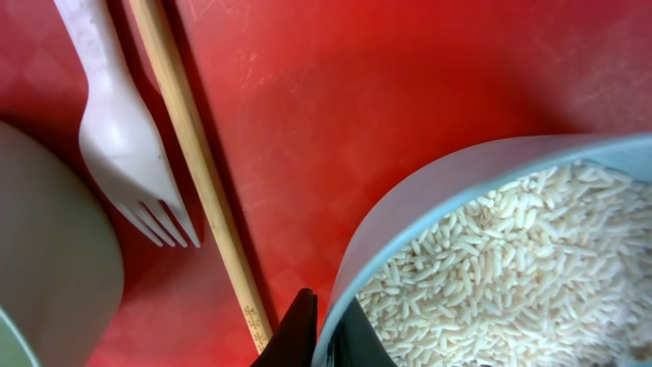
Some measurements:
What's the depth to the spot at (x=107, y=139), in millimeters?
92 millimeters
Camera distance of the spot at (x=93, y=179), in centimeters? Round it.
11 centimeters
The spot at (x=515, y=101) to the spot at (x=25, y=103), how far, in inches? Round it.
6 inches
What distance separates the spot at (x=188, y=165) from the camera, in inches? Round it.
4 inches
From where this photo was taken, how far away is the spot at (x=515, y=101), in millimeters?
81 millimeters
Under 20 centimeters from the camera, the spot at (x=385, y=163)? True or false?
true
